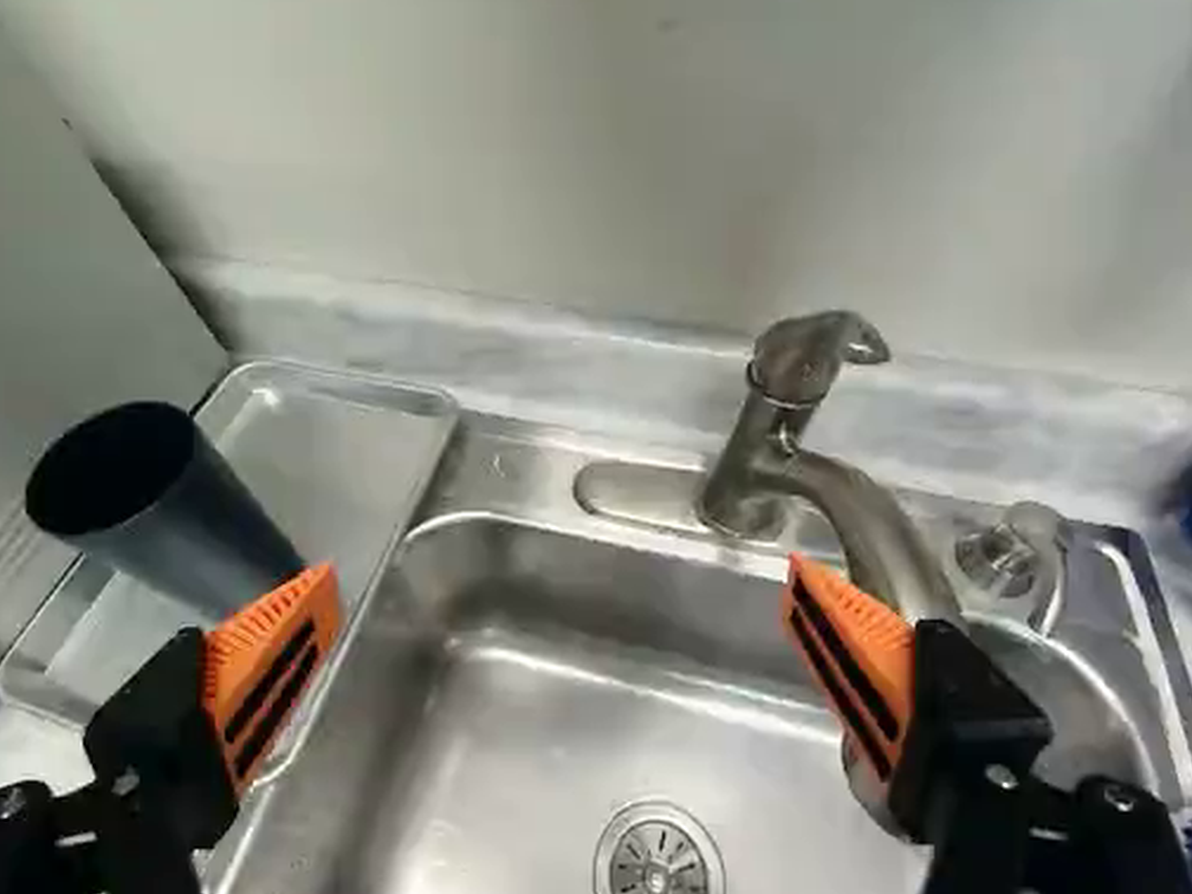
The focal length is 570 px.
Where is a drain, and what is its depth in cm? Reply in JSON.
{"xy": [661, 878], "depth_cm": 49.3}
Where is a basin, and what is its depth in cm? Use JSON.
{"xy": [561, 776], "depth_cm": 53.5}
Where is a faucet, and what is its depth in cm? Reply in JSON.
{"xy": [765, 469], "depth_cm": 34.3}
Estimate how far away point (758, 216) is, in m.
0.38
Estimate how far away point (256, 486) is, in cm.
49.6
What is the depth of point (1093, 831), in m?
0.10
